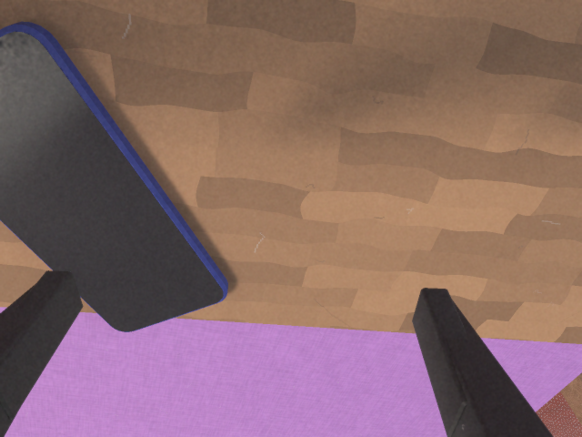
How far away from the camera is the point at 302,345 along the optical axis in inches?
10.17

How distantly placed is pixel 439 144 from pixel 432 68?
3.4 centimetres

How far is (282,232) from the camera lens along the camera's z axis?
8.05 inches

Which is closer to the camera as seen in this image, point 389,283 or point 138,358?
point 389,283

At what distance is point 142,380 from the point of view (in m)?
0.272

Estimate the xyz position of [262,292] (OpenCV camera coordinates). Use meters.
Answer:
(-0.016, 0.042, 0.228)

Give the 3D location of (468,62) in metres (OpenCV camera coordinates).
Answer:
(0.070, -0.061, 0.160)

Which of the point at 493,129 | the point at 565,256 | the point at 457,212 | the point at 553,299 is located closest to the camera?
the point at 493,129

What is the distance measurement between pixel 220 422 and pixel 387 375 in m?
0.131

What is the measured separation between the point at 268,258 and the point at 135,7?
12.6cm

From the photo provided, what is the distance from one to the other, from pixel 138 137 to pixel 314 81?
0.077 metres

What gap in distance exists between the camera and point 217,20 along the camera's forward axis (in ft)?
0.483

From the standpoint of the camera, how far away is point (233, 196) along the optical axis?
0.626 feet

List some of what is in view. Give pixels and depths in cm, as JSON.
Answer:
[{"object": "phone", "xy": [91, 193], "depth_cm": 17.7}]

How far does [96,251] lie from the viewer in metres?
0.196

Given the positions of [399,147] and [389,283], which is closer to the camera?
[399,147]

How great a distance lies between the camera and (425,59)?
15.9cm

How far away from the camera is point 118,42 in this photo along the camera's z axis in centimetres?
15.0
